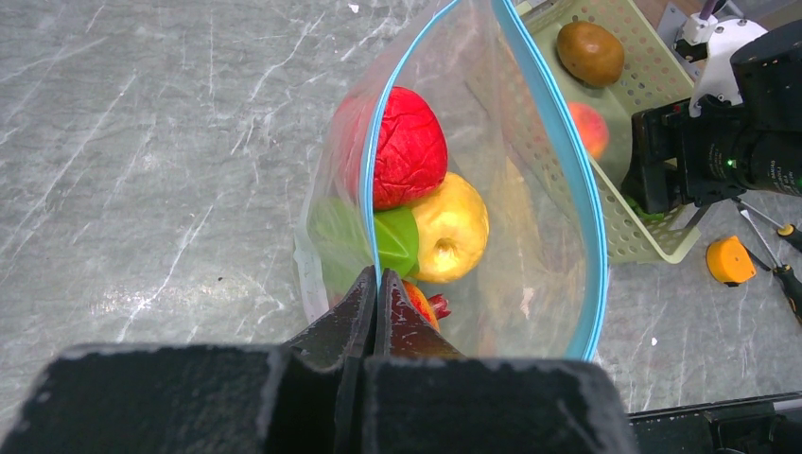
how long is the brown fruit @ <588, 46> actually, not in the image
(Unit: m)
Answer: 0.087 meters
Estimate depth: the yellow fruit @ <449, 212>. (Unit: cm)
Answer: 24.2 centimeters
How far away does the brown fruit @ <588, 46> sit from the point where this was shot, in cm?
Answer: 47.0 centimeters
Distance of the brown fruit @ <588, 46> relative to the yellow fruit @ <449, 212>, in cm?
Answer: 35.9 centimeters
